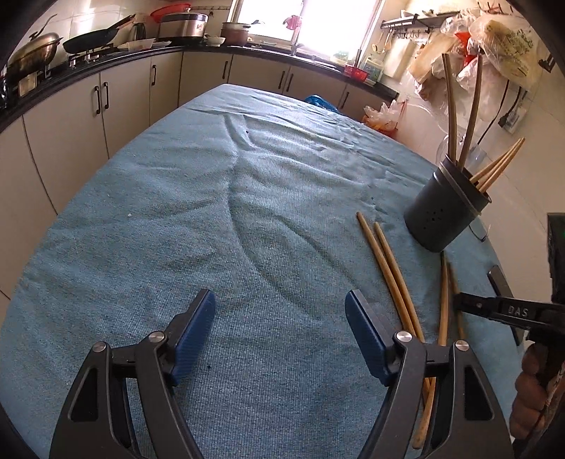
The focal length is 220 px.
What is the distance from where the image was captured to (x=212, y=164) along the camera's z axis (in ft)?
0.672

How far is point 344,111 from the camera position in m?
1.214

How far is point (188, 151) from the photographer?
8.21 inches

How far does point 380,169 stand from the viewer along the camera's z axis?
0.322 meters

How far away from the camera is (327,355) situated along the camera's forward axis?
119 mm

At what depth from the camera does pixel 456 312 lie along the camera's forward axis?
0.171 meters

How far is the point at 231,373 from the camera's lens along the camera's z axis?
0.098 metres

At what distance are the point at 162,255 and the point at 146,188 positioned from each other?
0.239 ft

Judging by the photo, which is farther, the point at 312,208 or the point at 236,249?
the point at 312,208

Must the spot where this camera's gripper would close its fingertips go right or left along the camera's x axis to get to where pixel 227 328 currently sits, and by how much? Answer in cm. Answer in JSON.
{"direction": "left", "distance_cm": 3.0}

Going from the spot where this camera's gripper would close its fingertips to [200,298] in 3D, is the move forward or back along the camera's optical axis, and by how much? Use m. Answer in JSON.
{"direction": "back", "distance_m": 0.032}

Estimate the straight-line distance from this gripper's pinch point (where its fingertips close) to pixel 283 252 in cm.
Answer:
3.7

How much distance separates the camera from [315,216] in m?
0.197

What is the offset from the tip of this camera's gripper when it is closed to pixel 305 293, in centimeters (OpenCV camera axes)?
(1.7, 0.5, 1.3)

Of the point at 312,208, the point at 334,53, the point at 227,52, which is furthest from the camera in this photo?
the point at 334,53

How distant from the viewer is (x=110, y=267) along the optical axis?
10.9 cm

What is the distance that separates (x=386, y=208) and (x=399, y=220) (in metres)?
0.023

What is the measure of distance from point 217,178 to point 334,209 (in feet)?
0.386

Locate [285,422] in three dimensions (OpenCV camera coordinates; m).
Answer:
(0.002, 0.101, 0.085)

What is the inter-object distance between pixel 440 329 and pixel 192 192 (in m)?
0.254

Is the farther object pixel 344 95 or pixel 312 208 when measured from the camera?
pixel 344 95

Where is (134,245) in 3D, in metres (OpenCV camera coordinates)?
(-0.102, 0.007, 0.125)

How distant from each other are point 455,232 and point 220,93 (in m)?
0.470

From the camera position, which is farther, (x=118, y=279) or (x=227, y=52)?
(x=227, y=52)

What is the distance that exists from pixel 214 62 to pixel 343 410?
157.7 cm

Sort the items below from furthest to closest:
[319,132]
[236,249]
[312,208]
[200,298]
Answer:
[319,132]
[312,208]
[236,249]
[200,298]

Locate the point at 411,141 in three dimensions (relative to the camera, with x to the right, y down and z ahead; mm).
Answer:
(681, -494, 912)
